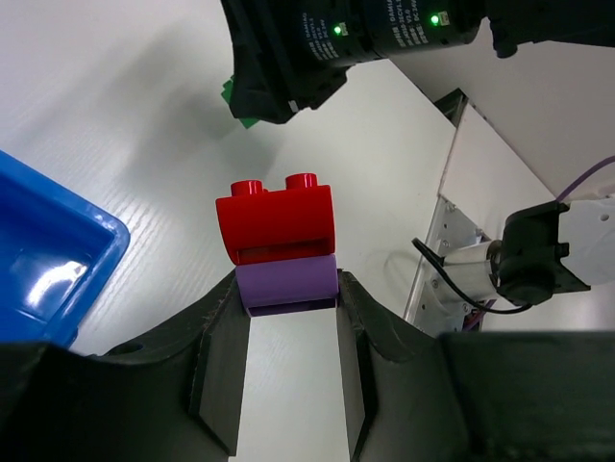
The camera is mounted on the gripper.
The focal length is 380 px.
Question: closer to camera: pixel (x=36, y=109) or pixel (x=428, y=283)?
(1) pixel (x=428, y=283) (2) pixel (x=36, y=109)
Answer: (2)

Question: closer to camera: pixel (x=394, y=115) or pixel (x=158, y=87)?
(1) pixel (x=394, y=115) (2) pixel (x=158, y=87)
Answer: (2)

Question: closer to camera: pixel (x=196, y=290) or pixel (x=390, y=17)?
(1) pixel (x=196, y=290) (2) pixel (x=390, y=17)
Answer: (2)

